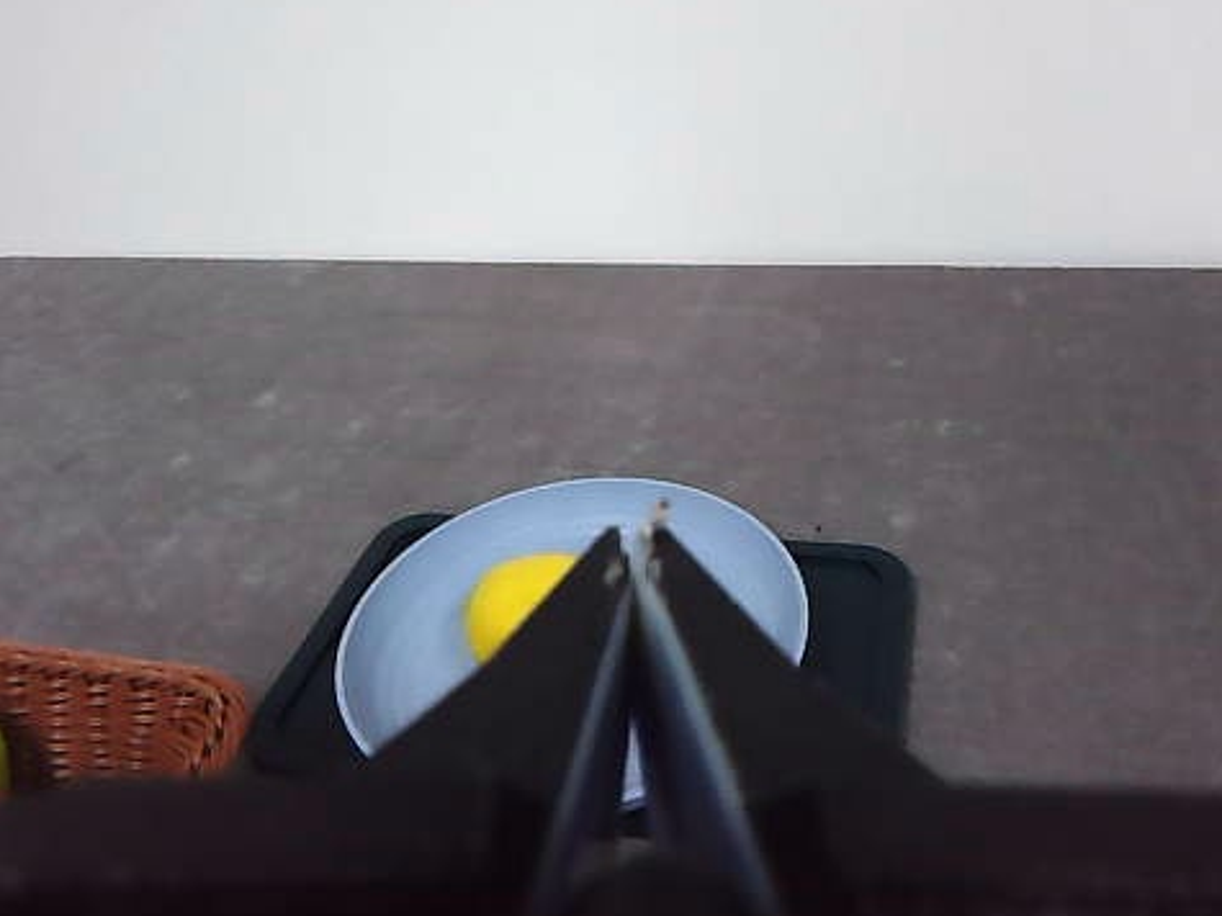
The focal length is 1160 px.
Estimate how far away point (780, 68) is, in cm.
76.7
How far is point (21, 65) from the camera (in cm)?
92.4
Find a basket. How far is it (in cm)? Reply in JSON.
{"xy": [81, 711], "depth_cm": 45.8}
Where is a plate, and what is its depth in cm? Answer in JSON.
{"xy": [405, 652], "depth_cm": 50.4}
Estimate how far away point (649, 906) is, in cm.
8.1
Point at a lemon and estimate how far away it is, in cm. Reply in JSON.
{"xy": [508, 593], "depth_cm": 46.8}
